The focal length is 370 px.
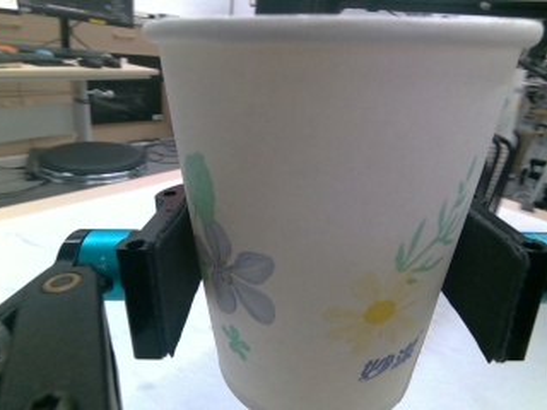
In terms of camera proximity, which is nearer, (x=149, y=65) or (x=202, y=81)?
(x=202, y=81)

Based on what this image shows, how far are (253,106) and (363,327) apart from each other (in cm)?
4.7

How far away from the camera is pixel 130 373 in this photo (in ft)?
0.726

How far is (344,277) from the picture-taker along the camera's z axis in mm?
67

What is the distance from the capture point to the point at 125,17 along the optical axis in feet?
4.725

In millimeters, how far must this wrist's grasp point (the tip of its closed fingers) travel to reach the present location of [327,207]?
53

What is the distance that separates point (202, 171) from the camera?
0.068 meters

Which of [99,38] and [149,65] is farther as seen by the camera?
[149,65]

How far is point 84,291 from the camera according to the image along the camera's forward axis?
63 millimetres

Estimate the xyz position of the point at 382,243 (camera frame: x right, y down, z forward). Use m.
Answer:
(0.019, 0.007, 0.064)

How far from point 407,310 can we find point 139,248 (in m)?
0.055

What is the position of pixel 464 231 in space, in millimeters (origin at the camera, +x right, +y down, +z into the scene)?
(45, 6, 86)

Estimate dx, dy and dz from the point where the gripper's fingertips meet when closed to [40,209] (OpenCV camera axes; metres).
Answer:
(-0.254, -0.003, 0.276)

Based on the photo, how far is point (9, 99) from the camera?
1738mm

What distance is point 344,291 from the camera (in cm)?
6.8

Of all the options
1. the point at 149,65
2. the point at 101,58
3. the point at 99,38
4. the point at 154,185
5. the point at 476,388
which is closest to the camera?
the point at 476,388

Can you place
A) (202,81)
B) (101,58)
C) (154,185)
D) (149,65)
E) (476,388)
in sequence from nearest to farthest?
1. (202,81)
2. (476,388)
3. (154,185)
4. (101,58)
5. (149,65)

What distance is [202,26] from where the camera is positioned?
5.3 cm

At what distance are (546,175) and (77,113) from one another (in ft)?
7.248

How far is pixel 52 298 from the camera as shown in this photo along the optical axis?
61 millimetres

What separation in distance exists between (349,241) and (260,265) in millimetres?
17

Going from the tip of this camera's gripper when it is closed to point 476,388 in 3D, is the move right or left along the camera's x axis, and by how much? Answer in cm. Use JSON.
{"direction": "right", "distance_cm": 12.0}

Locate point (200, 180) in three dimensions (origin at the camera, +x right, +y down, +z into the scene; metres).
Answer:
(-0.013, -0.005, 0.069)

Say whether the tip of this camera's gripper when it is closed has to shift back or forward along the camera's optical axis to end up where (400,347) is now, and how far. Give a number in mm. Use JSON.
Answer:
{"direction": "back", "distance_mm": 33}

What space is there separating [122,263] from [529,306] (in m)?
0.080

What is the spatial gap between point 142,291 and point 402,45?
0.207ft
